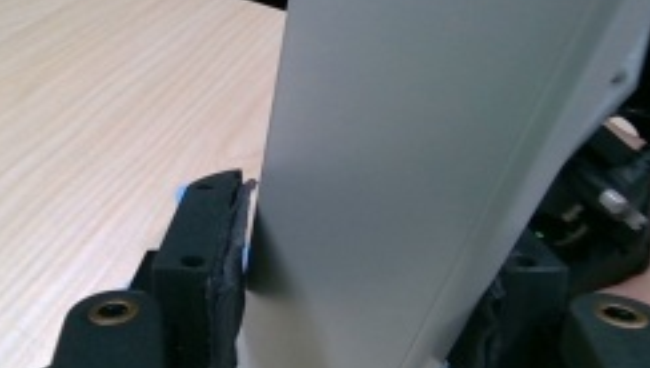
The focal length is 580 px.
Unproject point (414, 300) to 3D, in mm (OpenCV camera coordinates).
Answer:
(12, 15, 77)

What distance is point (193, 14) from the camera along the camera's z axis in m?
0.505

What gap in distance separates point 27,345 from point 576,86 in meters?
0.270

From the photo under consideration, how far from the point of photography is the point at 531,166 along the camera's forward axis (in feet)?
0.203

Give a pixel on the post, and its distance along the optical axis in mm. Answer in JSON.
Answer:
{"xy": [414, 140], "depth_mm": 71}

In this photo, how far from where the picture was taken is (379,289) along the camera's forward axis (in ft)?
0.270

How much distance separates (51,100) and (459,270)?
0.386 metres

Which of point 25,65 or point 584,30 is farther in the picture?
point 25,65

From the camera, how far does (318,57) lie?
0.082m

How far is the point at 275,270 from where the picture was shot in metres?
0.106

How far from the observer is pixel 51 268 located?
0.949 feet

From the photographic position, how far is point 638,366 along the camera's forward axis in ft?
0.215

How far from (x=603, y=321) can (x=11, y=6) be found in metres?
0.530

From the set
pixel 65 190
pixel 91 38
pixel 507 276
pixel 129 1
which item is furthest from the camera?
pixel 129 1

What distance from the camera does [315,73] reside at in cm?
8.3

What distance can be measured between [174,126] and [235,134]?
42 mm

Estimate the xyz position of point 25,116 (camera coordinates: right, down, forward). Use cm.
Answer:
(-20.1, -4.5, 37.3)

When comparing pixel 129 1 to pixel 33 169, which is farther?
pixel 129 1
